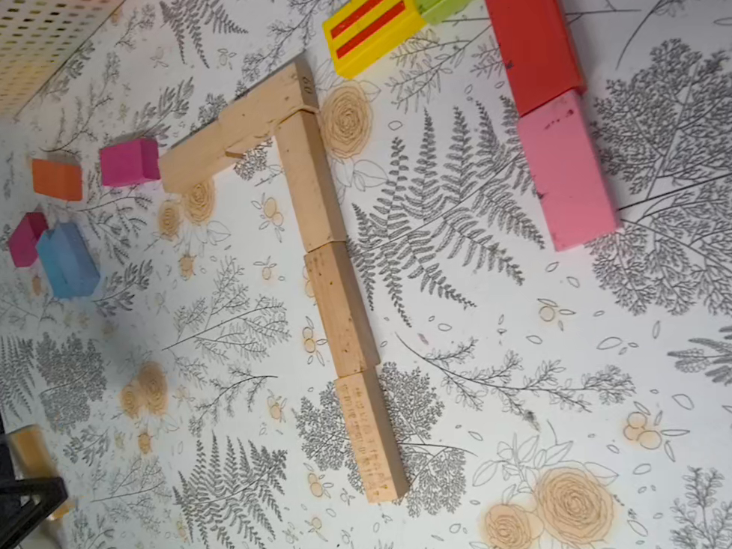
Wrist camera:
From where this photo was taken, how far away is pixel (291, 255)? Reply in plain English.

It's roughly 34.6 cm from the lens.

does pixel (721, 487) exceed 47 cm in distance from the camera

no

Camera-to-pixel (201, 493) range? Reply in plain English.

Estimated at 42.6 cm.

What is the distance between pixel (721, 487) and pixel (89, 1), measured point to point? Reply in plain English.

Best guess: 49.2 cm.

